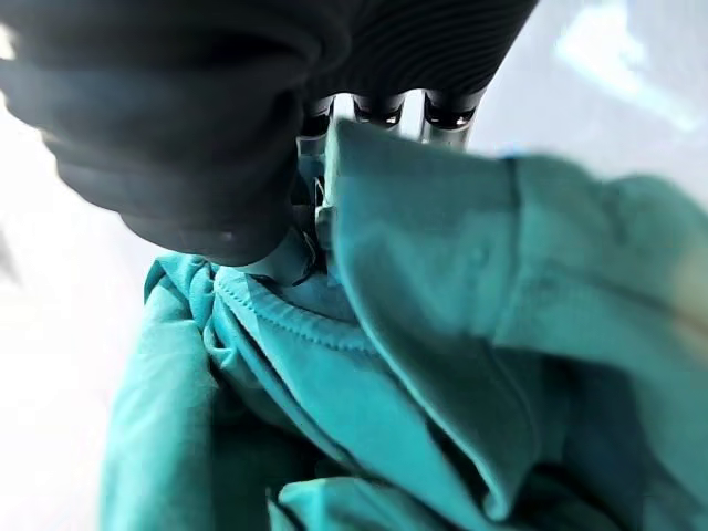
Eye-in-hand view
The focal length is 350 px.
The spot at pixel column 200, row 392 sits 0.100 meters from the camera.
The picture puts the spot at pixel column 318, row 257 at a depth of 0.103 meters.
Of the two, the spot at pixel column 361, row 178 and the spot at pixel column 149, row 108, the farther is the spot at pixel column 361, row 178.
